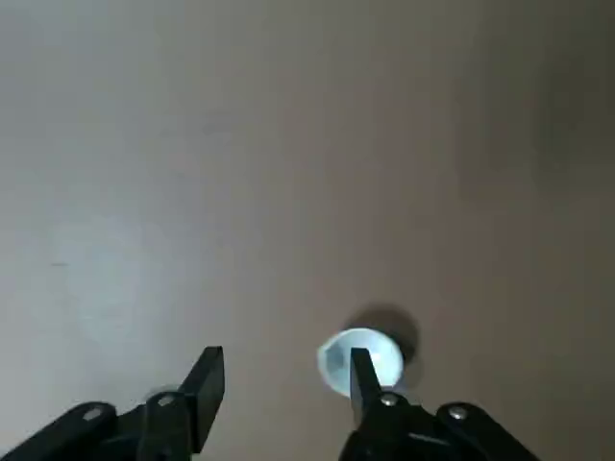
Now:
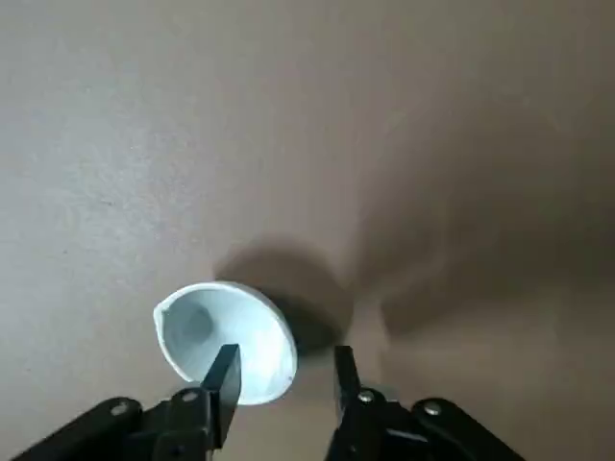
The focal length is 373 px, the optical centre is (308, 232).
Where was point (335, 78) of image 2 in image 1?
[400, 226]
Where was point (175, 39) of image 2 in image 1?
[326, 218]
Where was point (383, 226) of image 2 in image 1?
[429, 285]
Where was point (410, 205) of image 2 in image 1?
[440, 274]
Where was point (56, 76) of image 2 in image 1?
[263, 239]
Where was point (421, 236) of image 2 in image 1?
[447, 287]
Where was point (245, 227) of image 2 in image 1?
[361, 297]
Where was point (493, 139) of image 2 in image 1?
[470, 242]
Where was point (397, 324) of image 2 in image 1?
[443, 333]
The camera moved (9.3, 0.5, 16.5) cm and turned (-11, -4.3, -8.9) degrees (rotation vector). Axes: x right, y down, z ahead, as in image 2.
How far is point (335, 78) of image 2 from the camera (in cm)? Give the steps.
In image 1: (400, 226)
Lens distortion: small
Corrected for the turn = (400, 226) rotated by (11, 4.3, 8.9) degrees = (438, 170)
Disparity in x = 438 - 335 = 103 px
Pixels from centre = 438 - 308 = 130 px
Depth = (focal length · move right - pixels from centre · move ahead) / disparity = (373 · 9.3 - 130 · 16.5) / 103 = (3468.9 - 2145) / 103 = 1323.9 / 103 = 12.9 cm
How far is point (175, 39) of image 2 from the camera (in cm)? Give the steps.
In image 1: (326, 218)
Lens distortion: small
Corrected for the turn = (326, 218) rotated by (11, 4.3, 8.9) degrees = (363, 150)
Disparity in x = 363 - 175 = 188 px
Pixels from centre = 363 - 308 = 55 px
Depth = (focal length · move right - pixels from centre · move ahead) / disparity = (373 · 9.3 - 55 · 16.5) / 188 = (3468.9 - 907.5) / 188 = 2561.4 / 188 = 13.6 cm
